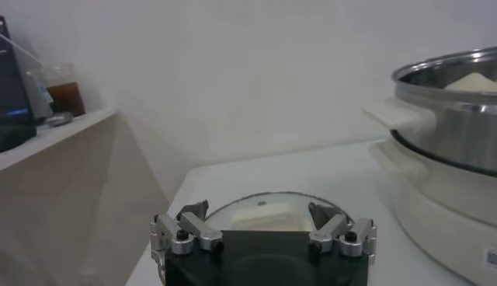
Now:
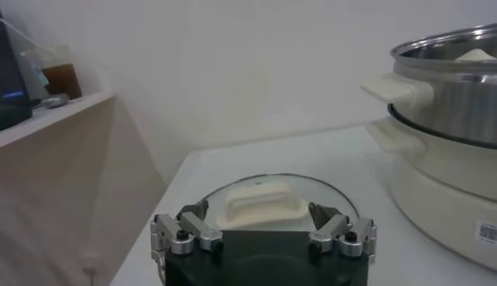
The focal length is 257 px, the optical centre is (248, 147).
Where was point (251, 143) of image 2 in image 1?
[253, 159]
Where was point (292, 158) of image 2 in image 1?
[294, 176]
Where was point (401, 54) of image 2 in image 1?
[403, 78]
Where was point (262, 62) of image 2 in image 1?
[264, 80]
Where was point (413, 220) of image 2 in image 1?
[418, 243]
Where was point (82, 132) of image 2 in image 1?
[84, 148]
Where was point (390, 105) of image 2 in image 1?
[394, 130]
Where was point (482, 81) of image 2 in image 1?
[482, 110]
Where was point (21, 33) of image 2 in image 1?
[27, 53]
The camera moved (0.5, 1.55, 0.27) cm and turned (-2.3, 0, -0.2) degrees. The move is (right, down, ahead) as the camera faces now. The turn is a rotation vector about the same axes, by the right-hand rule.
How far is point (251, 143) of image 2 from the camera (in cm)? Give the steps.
Match in image 1: (253, 159)
Lens distortion: small
Corrected for the turn = (253, 159) rotated by (2.3, 0, 0.2) degrees = (253, 149)
Disparity in y = 149 - 143 = 6 px, too small to triangulate
Depth by eye: about 69.0 cm
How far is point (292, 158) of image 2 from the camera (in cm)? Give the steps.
Match in image 1: (294, 176)
Lens distortion: small
Corrected for the turn = (294, 176) rotated by (2.3, 0, 0.2) degrees = (294, 166)
Disparity in y = 166 - 158 = 8 px, too small to triangulate
Depth by eye: about 56.0 cm
